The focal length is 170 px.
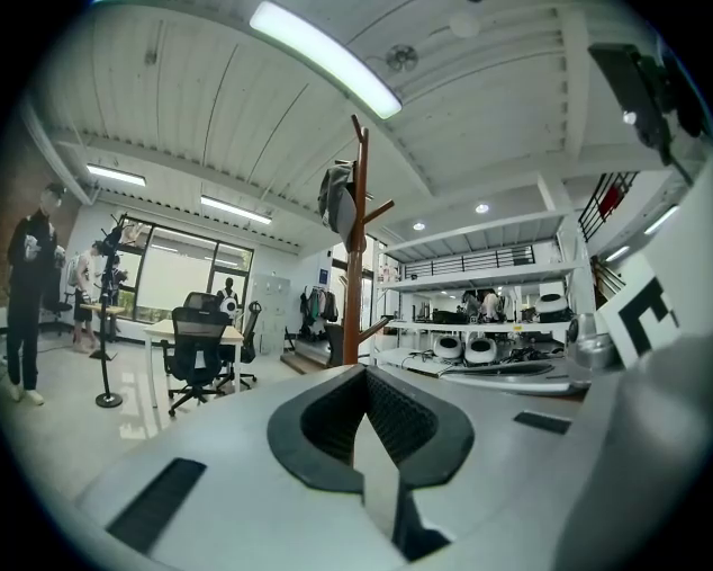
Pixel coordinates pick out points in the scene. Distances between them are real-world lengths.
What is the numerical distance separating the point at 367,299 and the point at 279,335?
351.1 centimetres

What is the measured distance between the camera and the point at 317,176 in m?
1.98

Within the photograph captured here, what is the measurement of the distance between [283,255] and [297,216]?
1649 millimetres

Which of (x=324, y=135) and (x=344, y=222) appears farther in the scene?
(x=324, y=135)

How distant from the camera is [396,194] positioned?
2246mm

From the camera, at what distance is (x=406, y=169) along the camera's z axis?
61.26 inches

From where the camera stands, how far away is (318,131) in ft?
4.37

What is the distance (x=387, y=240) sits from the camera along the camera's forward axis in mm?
6998

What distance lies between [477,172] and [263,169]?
2.71 m

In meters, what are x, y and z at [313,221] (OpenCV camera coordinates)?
(-0.759, -1.123, 2.817)

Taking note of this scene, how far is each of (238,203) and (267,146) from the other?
1.49 meters

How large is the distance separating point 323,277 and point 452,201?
3838mm

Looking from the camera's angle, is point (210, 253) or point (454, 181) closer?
point (454, 181)

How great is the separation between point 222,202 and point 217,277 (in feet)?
6.88

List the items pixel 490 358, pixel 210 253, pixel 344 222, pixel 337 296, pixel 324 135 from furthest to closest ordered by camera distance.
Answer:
pixel 337 296 > pixel 210 253 > pixel 324 135 > pixel 490 358 > pixel 344 222

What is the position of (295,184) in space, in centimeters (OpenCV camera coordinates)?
(-86.9, -143.0, 211.7)

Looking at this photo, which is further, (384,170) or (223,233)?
(223,233)

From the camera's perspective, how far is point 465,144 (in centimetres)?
128.5

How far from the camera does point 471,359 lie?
114.6 centimetres

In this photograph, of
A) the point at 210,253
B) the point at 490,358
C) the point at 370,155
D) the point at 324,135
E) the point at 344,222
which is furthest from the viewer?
the point at 210,253

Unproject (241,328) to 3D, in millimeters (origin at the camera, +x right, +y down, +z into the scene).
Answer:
(-2740, 1012, 3530)

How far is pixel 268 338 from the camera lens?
133.80 inches

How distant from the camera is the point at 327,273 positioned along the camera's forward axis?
503.4 cm
